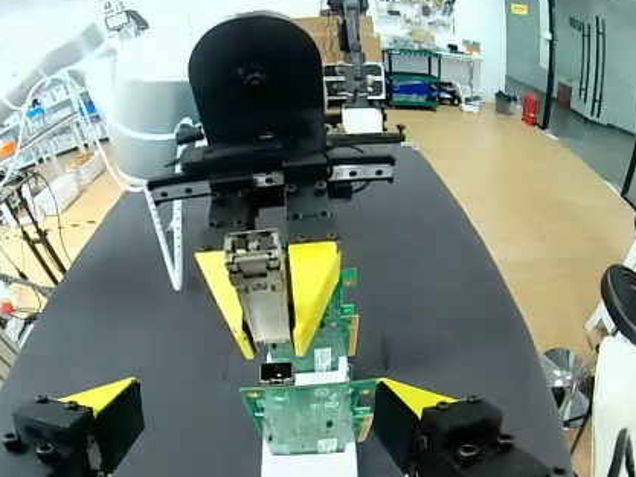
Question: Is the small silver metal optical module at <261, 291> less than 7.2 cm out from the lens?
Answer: no

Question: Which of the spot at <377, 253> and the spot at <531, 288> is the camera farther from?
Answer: the spot at <531, 288>

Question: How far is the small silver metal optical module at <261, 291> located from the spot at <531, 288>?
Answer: 169.7 cm

